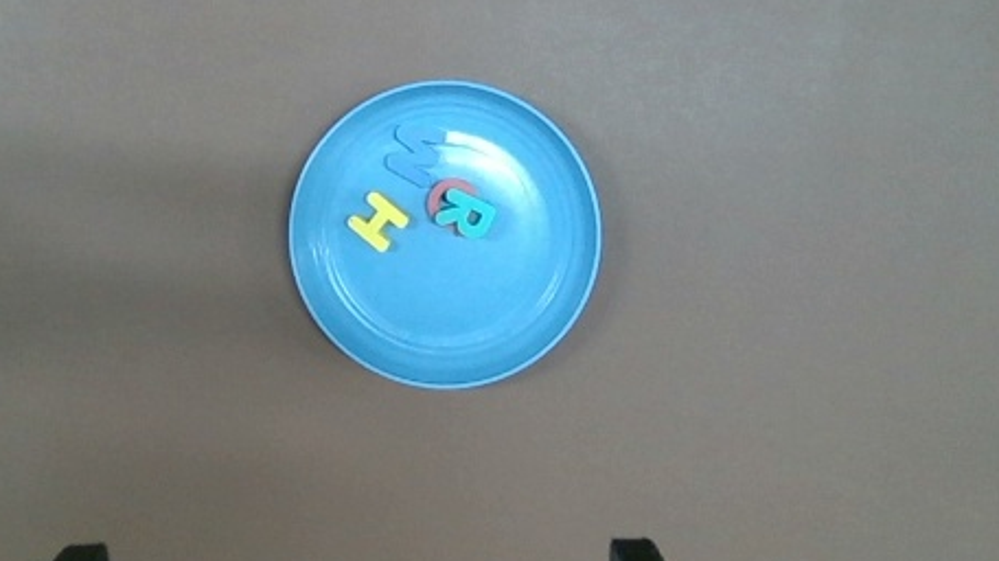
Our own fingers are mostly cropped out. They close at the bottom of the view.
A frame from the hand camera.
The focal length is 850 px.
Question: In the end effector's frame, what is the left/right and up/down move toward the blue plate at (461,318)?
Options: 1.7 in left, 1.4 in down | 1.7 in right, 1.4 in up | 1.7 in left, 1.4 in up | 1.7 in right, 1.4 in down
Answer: 1.7 in right, 1.4 in down

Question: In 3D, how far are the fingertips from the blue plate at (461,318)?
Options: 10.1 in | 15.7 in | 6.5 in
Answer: 15.7 in

